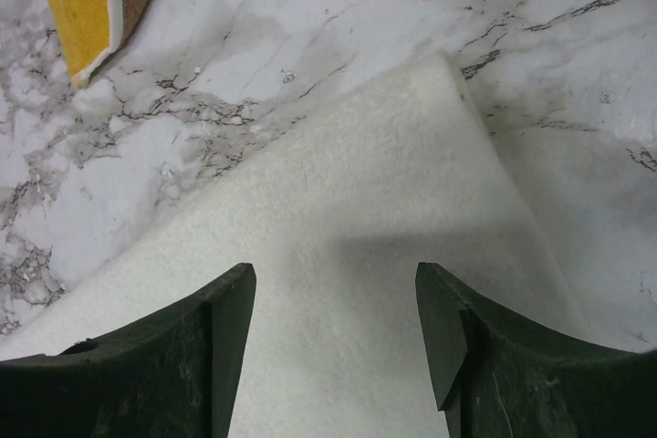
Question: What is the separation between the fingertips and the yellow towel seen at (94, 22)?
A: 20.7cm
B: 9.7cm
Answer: A

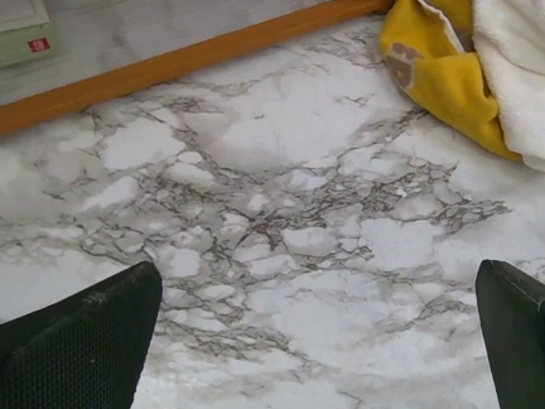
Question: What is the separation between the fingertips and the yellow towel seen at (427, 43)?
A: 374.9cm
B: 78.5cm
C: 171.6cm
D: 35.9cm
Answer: D

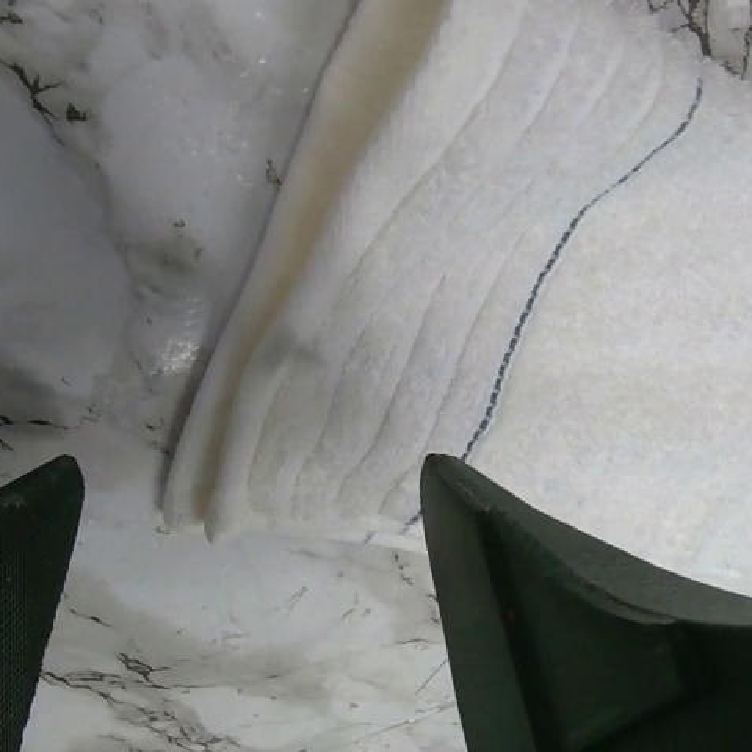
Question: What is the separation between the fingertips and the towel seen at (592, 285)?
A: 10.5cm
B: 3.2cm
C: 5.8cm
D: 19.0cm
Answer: A

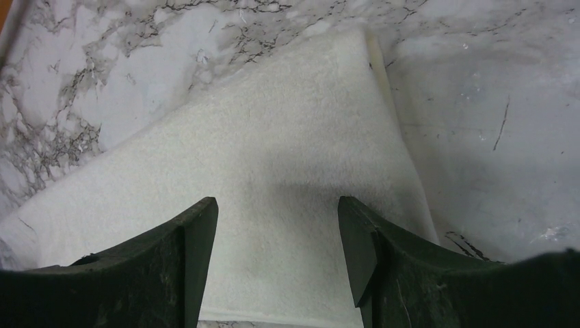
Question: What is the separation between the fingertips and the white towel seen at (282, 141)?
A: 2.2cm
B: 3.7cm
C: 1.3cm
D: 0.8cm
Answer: B

